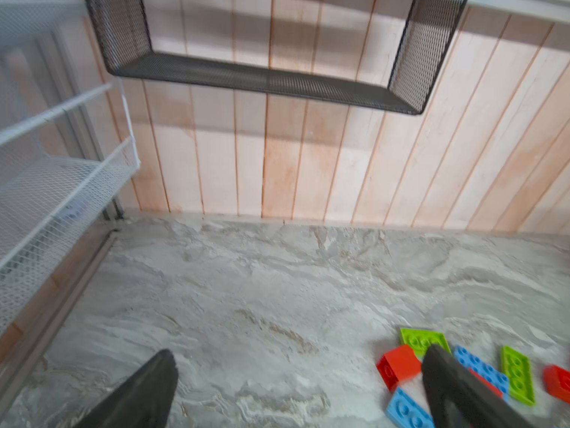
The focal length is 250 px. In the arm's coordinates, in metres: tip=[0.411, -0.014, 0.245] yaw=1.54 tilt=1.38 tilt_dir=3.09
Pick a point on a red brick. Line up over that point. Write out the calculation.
Red brick: at (398, 365)
Spot straight below the gripper: below the picture
Error right in the picture ~ 0.148 m
Error up in the picture ~ 0.095 m
Picture right, in the arm's axes = (cos(yaw), sin(yaw)) = (cos(1.54), sin(1.54)) = (0.031, 1.000)
Picture up, in the arm's axes = (-sin(yaw), cos(yaw)) = (-1.000, 0.031)
Move = error right * picture right + error up * picture up = 0.148 * (0.031, 1.000) + 0.095 * (-1.000, 0.031) = (-0.090, 0.151) m
Goal = tip + move = (0.411, -0.014) + (-0.090, 0.151) = (0.321, 0.137) m
Length of the move = sqrt((-0.090)**2 + 0.151**2) = 0.176 m
Already lined up (within 0.02 m)? 0.176 >= 0.02, so no
